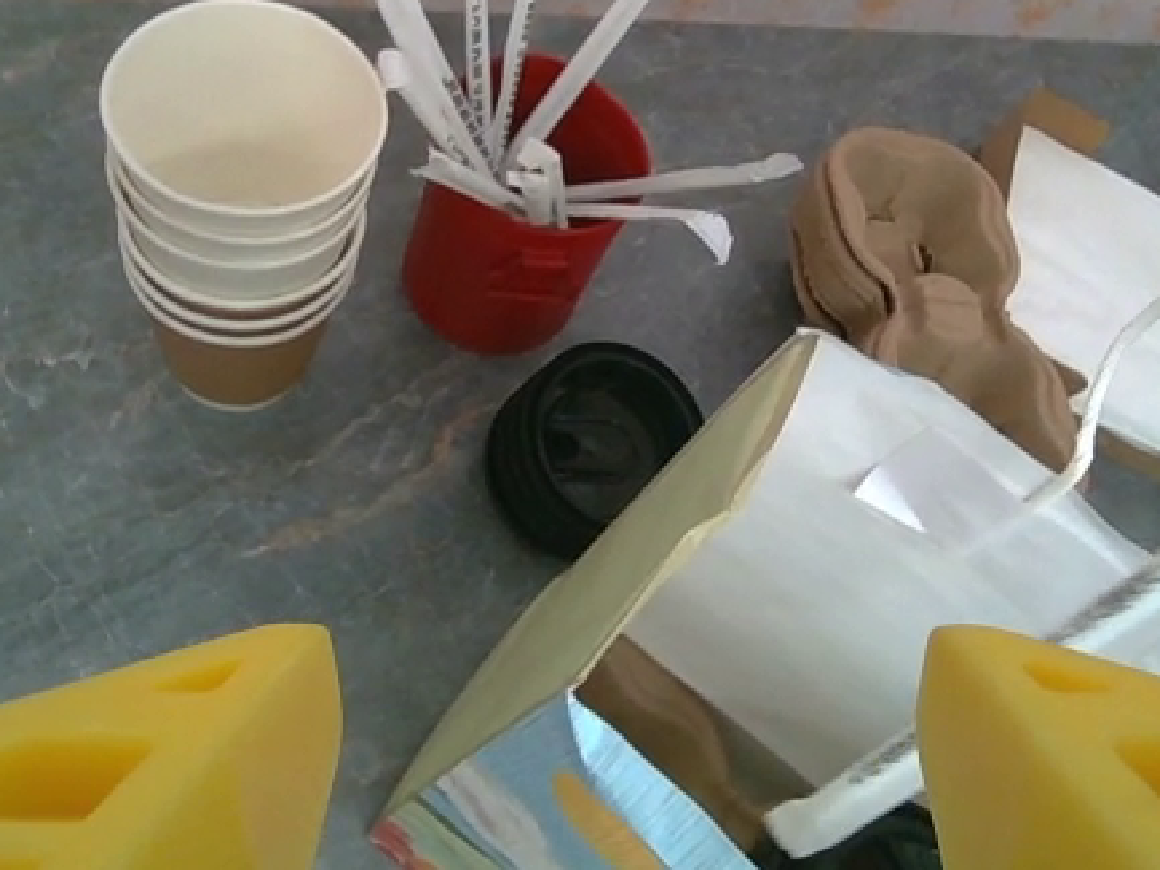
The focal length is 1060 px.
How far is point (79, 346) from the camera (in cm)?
46.4
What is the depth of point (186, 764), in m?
0.066
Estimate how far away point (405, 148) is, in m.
0.576
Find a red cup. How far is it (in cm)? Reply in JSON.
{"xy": [494, 279], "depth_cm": 46.0}
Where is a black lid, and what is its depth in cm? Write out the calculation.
Position in the image: (593, 426)
Endpoints: (508, 516), (654, 359)
Size in pixels = √((654 − 508)² + (516 − 359)²) = 214 px
Physical size ≈ 9.5 cm
Depth = focal length × physical size / size in pixels = 1060 × 9.5 / 214 = 47.1 cm
